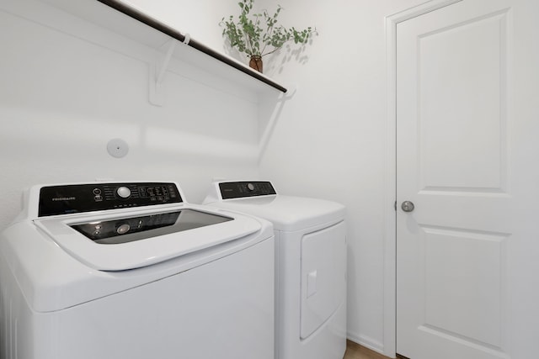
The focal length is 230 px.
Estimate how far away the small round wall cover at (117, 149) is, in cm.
121.4
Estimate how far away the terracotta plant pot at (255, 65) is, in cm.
182.9
